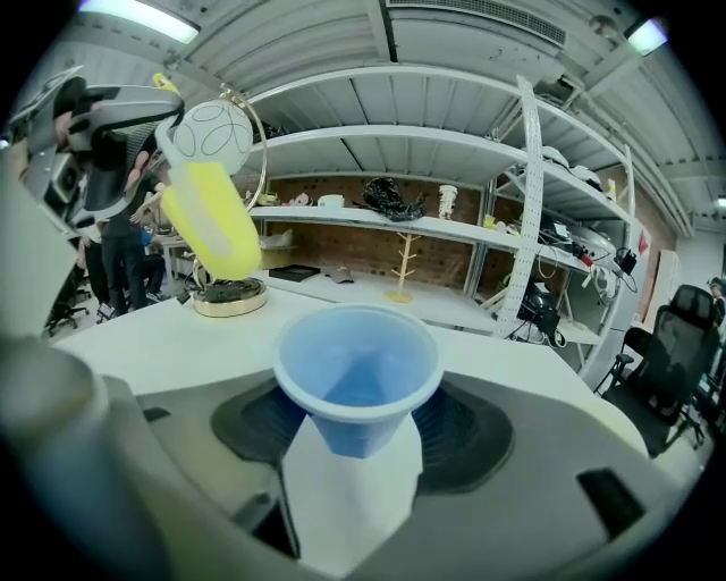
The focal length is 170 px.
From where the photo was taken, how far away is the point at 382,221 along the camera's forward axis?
2.515 ft

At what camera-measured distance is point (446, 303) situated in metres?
0.980

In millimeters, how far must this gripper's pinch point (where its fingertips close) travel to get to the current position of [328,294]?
830

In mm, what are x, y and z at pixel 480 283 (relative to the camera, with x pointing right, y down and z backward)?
(1024, -22, -1307)

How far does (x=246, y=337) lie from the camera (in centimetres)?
21.9

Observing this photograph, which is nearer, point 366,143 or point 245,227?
point 245,227

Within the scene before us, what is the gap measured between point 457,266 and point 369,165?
3.510 feet

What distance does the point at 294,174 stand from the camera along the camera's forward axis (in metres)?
1.394

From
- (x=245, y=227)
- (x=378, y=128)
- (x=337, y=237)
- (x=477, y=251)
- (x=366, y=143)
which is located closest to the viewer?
(x=245, y=227)

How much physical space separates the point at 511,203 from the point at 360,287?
1.416 metres

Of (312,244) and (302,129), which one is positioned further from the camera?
(312,244)

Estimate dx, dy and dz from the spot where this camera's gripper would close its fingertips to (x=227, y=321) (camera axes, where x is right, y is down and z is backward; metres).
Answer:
(-0.218, 0.008, -0.137)

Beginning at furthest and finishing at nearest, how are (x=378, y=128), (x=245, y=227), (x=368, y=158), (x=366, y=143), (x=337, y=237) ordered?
(x=337, y=237) > (x=368, y=158) > (x=366, y=143) > (x=378, y=128) > (x=245, y=227)

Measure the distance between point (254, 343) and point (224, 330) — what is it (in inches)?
2.56

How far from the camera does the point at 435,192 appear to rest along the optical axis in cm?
122.1

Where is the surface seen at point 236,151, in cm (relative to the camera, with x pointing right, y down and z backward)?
(-19.6, -21.1, -19.3)

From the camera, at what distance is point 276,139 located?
2.515ft

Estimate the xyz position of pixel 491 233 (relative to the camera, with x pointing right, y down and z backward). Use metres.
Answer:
(0.593, -0.239, -0.654)

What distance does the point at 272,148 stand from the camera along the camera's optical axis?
0.825 metres

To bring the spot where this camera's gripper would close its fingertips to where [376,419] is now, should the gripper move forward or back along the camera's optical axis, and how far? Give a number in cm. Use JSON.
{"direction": "back", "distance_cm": 6.0}

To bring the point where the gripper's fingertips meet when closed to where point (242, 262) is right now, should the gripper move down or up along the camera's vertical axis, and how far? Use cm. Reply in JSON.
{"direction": "up", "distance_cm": 6.8}

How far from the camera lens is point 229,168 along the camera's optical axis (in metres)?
0.208

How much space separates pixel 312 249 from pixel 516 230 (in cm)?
161.9

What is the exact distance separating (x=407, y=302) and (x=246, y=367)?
0.840m

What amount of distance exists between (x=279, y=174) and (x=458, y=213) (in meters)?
1.680

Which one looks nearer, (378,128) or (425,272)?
(378,128)

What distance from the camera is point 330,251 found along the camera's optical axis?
1.585m
